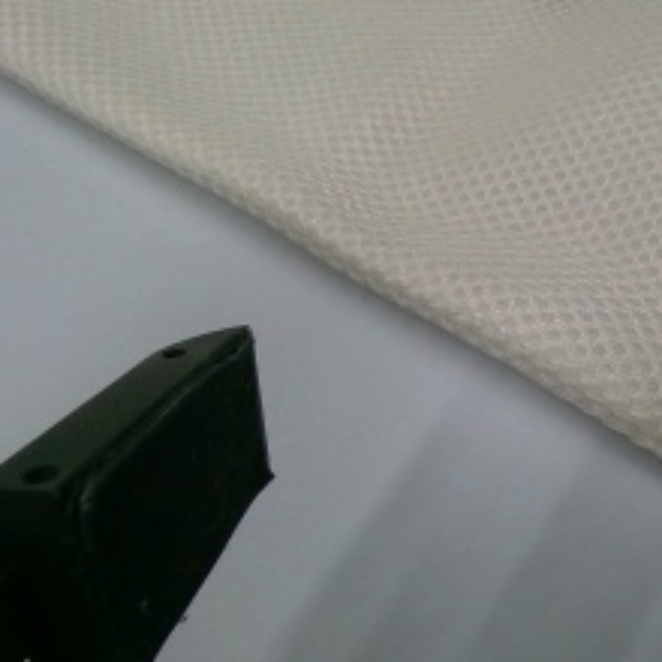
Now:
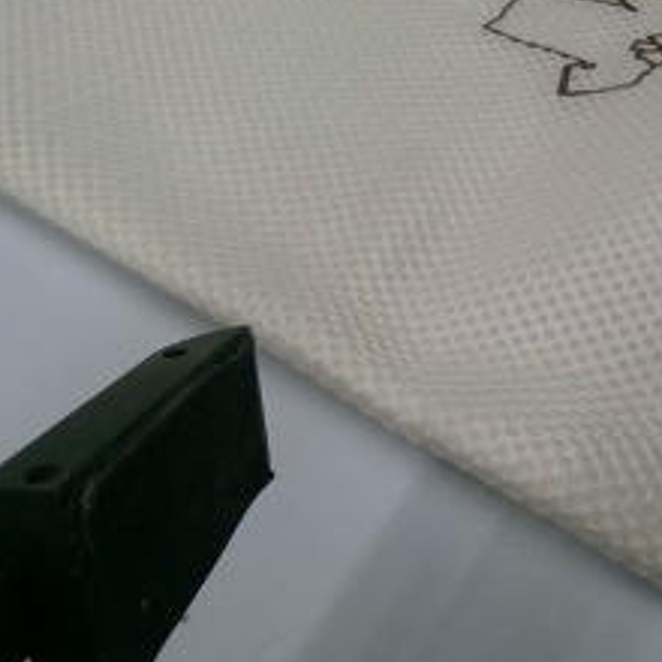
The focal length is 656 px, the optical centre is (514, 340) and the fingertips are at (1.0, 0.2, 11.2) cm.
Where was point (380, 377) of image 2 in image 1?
[367, 241]
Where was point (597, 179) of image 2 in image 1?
[577, 66]
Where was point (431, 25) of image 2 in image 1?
out of view
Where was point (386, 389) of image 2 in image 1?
[375, 252]
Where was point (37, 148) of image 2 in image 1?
[36, 29]
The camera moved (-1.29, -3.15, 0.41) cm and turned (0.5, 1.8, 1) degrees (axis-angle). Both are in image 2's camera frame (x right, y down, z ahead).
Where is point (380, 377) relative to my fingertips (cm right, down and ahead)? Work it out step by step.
In image 1: (367, 241)
Lens distortion: small
Corrected for the turn = (367, 241) rotated by (-0.5, -1.8, -1) degrees = (344, 249)
Disparity in y = 249 - 377 = -128 px
Pixels from centre = 249 - 340 = -91 px
Depth = (focal length · move down - pixels from centre · move ahead) / disparity = (656 · (-3.15) - (-91) · 0.41) / (-128) = (-2066.4 - (-37.31)) / (-128) = -2029.09 / (-128) = 15.9 cm
Right of the camera = (x - centre x) · depth / focal length = (380 - 514) · 15.9 / 656 = -3.2 cm
Down from the camera = (y - centre y) · depth / focal length = (377 - 340) · 15.9 / 656 = 0.9 cm
Offset = (right, down, depth) - fingertips = (-3.2, 0.9, 15.9) - (1.0, 0.2, 11.2) = (-4.2, 0.7, 4.7) cm
If I closed now, would that point be between the fingertips? no
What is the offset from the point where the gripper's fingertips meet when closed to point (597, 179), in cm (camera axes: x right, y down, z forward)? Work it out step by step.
In image 1: (577, 66)
Lens distortion: small
Corrected for the turn = (577, 66) rotated by (-0.5, -1.8, -1) degrees = (551, 72)
Disparity in y = 72 - 179 = -107 px
Pixels from centre = 72 - 340 = -268 px
Depth = (focal length · move down - pixels from centre · move ahead) / disparity = (656 · (-3.15) - (-268) · 0.41) / (-107) = (-2066.4 - (-109.88)) / (-107) = -1956.52 / (-107) = 18.3 cm
Right of the camera = (x - centre x) · depth / focal length = (597 - 514) · 18.3 / 656 = 2.3 cm
Down from the camera = (y - centre y) · depth / focal length = (179 - 340) · 18.3 / 656 = -4.5 cm
Offset = (right, down, depth) - fingertips = (2.3, -4.5, 18.3) - (1.0, 0.2, 11.2) = (1.3, -4.7, 7.1) cm
If I closed now, would that point be between the fingertips? no
